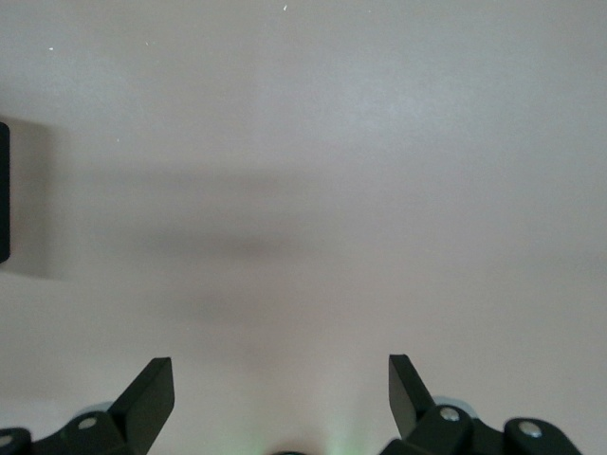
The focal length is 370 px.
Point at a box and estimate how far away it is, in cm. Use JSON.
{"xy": [5, 190], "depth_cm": 56.0}
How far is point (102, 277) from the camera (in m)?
0.611
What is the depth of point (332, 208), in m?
0.566
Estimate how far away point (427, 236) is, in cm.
57.0
